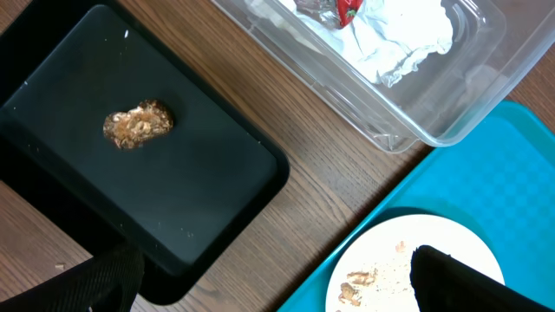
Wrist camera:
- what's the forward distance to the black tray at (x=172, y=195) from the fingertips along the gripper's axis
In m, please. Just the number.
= 0.175
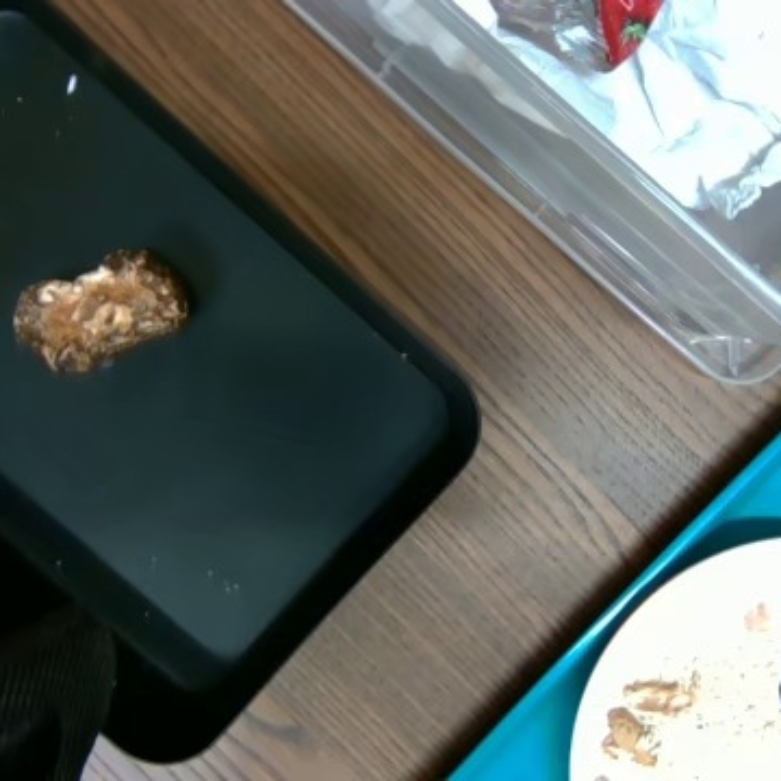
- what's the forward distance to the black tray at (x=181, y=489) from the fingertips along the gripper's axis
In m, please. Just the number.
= 0.177
